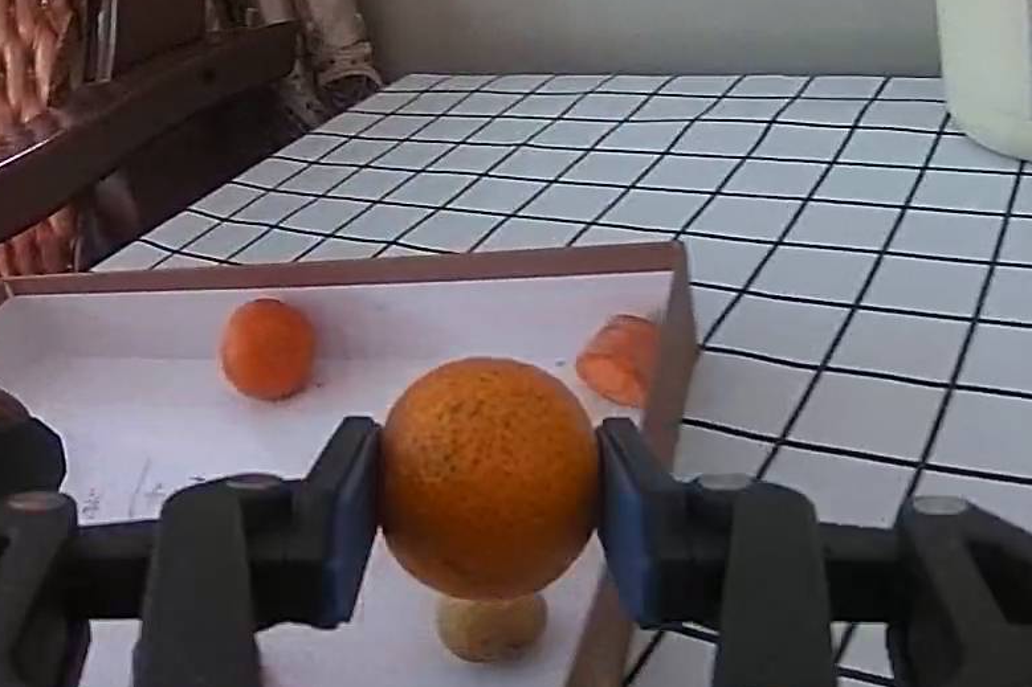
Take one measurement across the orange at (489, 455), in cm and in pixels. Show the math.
Actual size ≈ 3.3 cm
Endpoints: (489, 359), (489, 598)
Size in the image = 598 - 359 = 239 px
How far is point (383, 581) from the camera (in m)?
0.28
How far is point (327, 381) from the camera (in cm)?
38.7
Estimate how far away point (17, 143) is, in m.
0.62
